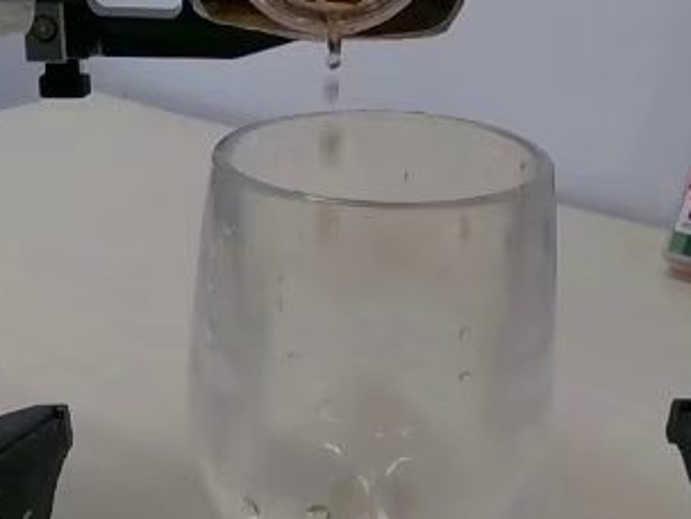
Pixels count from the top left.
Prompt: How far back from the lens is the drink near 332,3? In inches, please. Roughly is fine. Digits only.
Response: 7

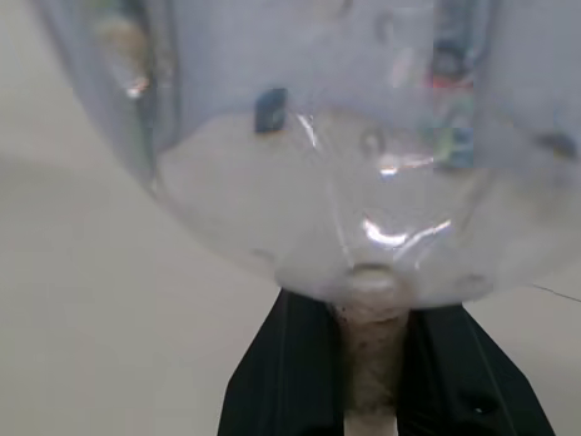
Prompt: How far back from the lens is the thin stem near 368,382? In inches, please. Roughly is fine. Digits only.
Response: 3

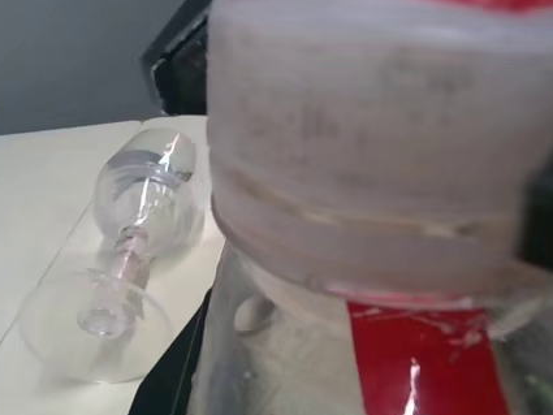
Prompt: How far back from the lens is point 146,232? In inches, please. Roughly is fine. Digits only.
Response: 14

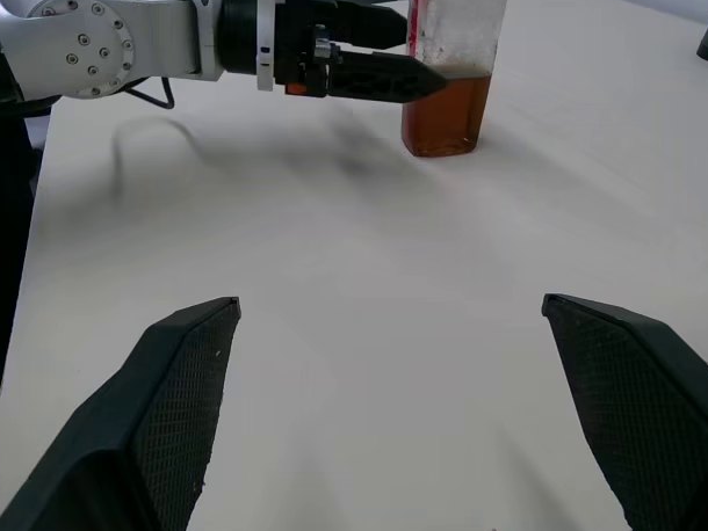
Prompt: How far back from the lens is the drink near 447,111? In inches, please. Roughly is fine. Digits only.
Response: 13

